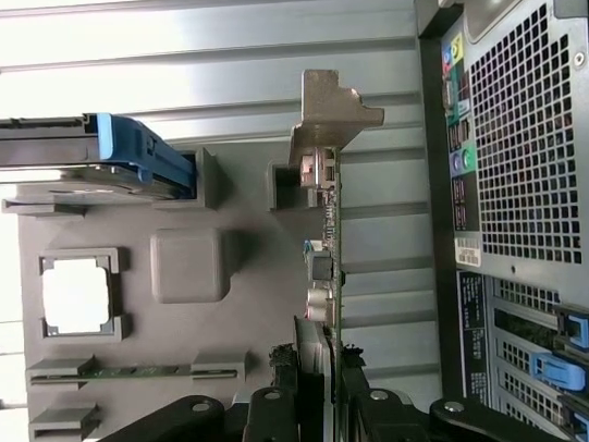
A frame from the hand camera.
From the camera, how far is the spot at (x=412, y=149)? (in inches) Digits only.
12.3

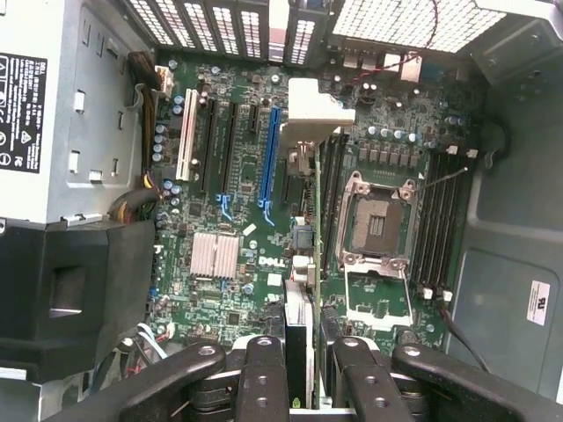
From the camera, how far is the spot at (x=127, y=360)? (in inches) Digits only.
12.1

